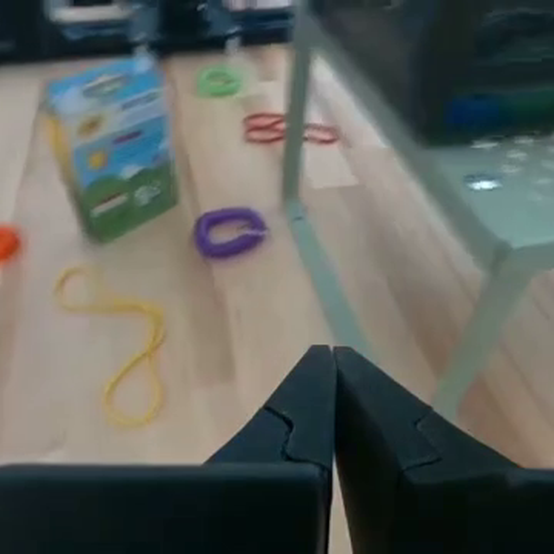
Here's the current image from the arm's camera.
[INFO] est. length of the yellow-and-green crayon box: 4.3 inches.
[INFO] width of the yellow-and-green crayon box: 3.0 inches.
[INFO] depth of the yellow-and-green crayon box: 12.2 inches.
